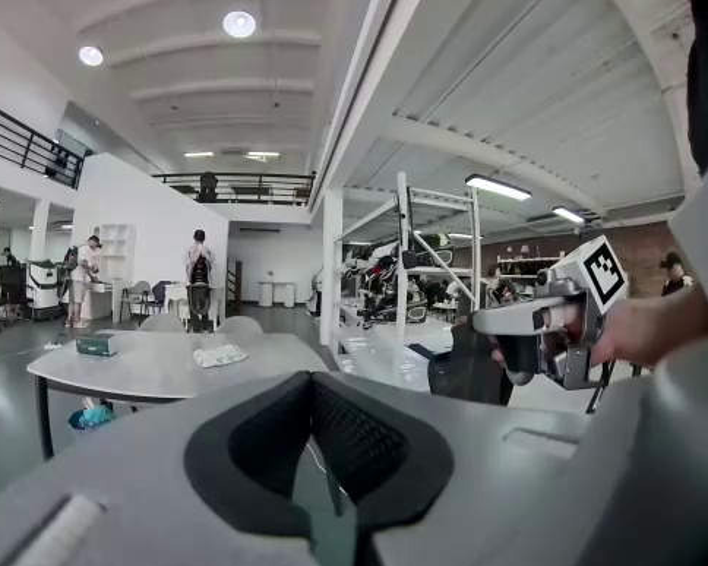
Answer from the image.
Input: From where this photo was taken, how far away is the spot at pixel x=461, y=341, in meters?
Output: Approximately 1.163 meters
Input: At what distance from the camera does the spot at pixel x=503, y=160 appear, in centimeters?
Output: Approximately 240.8 centimeters
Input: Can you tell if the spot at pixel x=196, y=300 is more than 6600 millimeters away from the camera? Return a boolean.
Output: False
